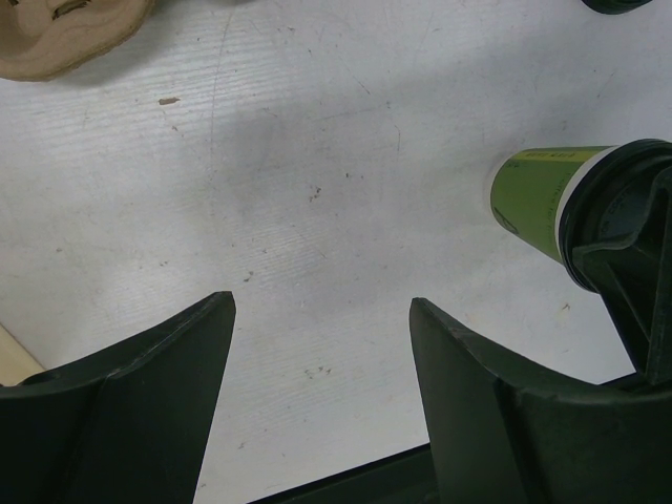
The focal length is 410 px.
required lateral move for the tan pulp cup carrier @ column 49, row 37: Left
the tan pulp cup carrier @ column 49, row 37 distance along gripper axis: 12 centimetres
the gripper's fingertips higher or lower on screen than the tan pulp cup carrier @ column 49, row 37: Lower
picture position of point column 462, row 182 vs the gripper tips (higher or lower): Higher
